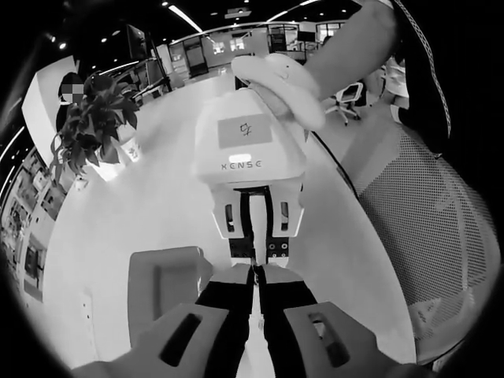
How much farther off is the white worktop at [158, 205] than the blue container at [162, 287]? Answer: 4.5 in.
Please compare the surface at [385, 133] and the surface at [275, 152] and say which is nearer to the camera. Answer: The surface at [275, 152].
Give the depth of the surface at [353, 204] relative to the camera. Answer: 9.7 in.
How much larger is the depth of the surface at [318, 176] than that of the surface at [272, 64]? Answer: 9.2 in.
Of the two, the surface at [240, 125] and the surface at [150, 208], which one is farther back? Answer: The surface at [150, 208].
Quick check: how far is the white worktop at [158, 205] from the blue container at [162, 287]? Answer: 6.9 in.
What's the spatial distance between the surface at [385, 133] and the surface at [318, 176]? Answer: 6.1 in.
